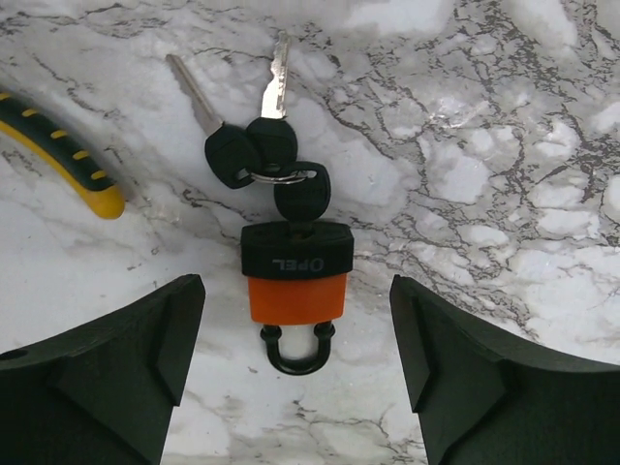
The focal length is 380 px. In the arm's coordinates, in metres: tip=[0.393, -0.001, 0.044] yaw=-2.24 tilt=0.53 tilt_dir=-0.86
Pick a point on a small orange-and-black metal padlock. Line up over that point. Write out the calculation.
Small orange-and-black metal padlock: at (295, 281)
Spot straight below the gripper: (295, 280)
Offset right in the image ≈ 0.001 m
Offset up in the image ≈ -0.002 m
Image right, in the arm's axes = (cos(yaw), sin(yaw)) = (cos(-2.24), sin(-2.24)) = (-0.620, -0.784)
Image up, in the arm's axes = (-sin(yaw), cos(yaw)) = (0.784, -0.620)
Move = offset right · image right + offset up · image up = 0.001 · (-0.620, -0.784) + (-0.002) · (0.784, -0.620) = (-0.002, 0.000) m
Goal = tip + move = (0.393, -0.001) + (-0.002, 0.000) = (0.391, -0.001) m
Length of the move = √((-0.002)² + 0.000²) = 0.002 m
Already lined up (within 0.02 m)? 0.002 < 0.02, so yes
